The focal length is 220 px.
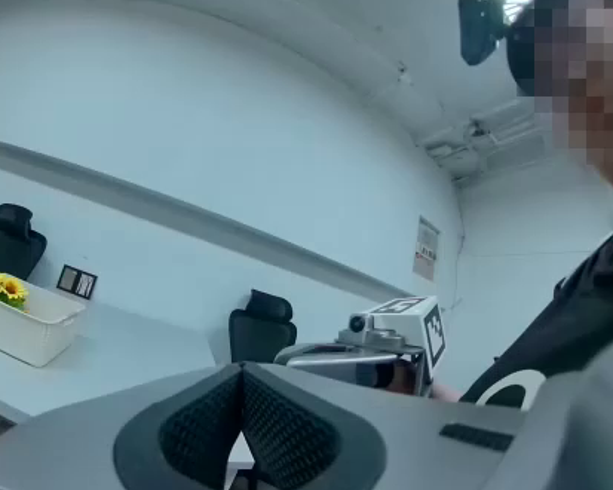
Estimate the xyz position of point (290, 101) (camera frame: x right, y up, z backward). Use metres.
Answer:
(-0.072, 1.055, -1.523)

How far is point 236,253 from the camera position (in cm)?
135.5

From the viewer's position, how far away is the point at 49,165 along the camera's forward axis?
2.476 ft

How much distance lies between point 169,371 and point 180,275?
68.2 centimetres

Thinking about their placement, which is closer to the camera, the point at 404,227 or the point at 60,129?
the point at 60,129

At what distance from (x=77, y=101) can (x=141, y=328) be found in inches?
56.37

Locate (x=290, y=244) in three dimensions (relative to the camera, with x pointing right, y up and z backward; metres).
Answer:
(-0.101, 0.005, -1.422)

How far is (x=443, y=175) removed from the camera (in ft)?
8.405

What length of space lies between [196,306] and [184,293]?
0.364ft

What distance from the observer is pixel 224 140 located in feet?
4.063

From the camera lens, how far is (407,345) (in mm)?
205

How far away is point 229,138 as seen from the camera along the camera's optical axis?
4.116 feet

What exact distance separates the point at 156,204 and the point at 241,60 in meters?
1.241

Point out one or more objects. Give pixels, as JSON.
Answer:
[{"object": "basket", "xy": [23, 325]}]

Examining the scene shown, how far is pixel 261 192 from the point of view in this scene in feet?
4.361

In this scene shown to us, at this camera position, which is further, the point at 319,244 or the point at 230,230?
the point at 319,244

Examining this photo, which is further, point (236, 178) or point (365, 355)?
point (236, 178)

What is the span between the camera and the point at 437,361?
0.207 metres
